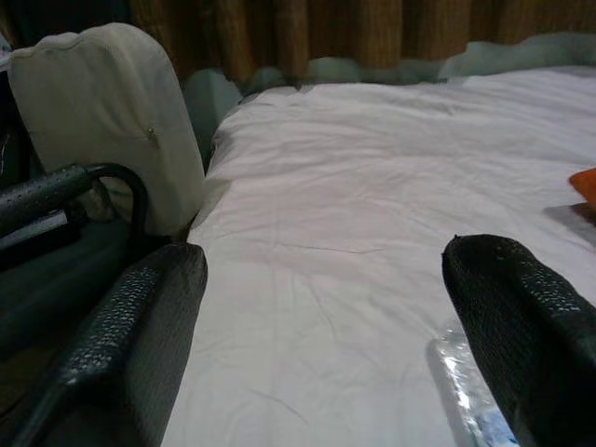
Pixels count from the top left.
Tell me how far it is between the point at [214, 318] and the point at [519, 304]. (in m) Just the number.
0.384
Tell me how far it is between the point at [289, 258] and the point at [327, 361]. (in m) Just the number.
0.154
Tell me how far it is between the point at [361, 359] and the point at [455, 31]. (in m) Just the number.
0.755
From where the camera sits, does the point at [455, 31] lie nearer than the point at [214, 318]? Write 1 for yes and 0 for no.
0
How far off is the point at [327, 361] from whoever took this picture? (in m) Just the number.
0.357
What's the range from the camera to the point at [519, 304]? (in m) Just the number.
0.068
